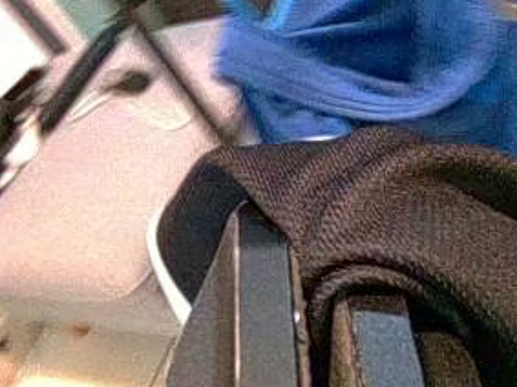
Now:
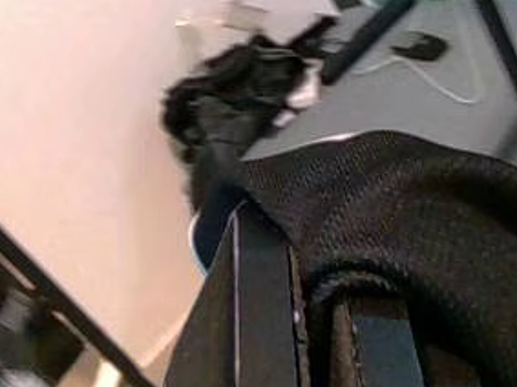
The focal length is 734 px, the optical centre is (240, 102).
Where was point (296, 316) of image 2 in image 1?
on the gripper
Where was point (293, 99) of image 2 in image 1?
[10, 157]
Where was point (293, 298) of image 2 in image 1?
on the gripper
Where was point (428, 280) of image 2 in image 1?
on the gripper
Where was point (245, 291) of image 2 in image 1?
on the gripper
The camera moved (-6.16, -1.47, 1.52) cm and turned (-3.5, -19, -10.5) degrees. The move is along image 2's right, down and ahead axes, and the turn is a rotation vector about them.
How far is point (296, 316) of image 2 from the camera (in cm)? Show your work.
Match in image 1: it moves with the camera, so can't triangulate
Depth ~ 7.7 cm
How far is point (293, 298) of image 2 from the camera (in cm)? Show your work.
Match in image 1: it moves with the camera, so can't triangulate
Depth ~ 7.9 cm
